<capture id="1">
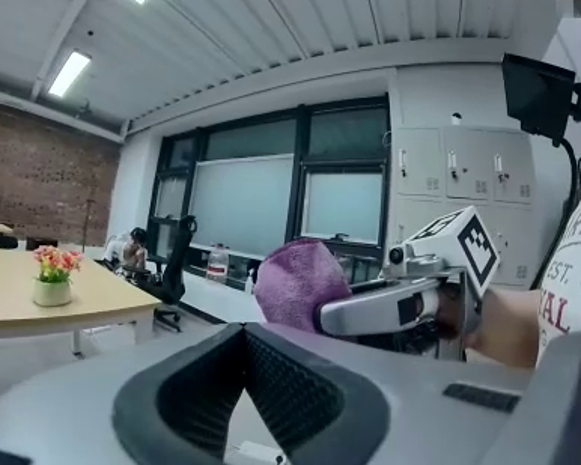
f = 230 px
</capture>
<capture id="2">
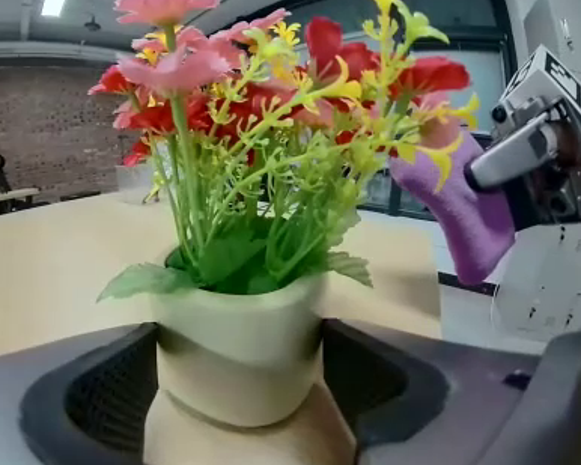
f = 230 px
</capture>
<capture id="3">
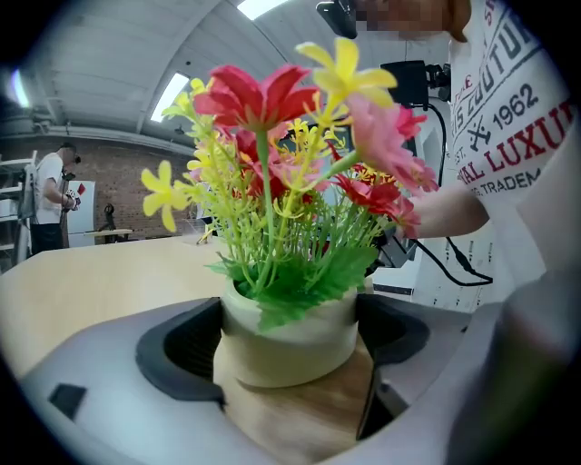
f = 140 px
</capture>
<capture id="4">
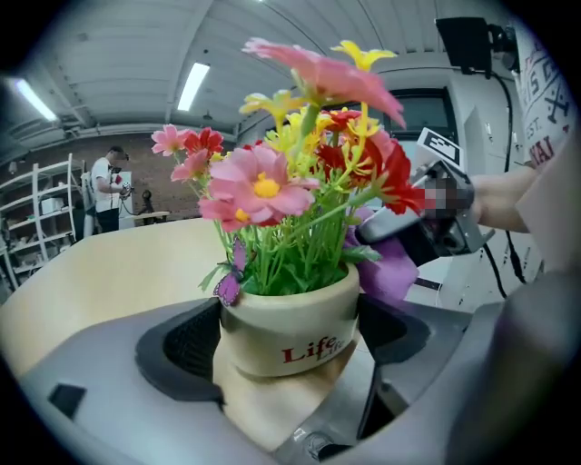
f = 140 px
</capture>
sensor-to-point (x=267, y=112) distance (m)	2.46
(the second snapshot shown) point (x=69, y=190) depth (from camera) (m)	2.42
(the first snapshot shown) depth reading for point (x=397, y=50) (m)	1.76
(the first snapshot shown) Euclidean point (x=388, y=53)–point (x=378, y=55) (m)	0.10
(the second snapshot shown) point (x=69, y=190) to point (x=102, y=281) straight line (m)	3.85
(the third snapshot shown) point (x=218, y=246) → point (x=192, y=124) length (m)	3.54
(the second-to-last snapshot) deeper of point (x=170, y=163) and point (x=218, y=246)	point (x=170, y=163)
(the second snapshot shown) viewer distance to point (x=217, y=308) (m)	0.06
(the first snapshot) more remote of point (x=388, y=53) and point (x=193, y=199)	point (x=193, y=199)
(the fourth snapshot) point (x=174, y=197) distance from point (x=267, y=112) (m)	3.01
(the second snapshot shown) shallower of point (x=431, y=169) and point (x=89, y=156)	point (x=431, y=169)
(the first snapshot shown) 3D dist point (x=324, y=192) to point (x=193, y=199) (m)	1.99
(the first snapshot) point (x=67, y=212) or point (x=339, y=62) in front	point (x=339, y=62)
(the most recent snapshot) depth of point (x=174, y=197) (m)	2.81
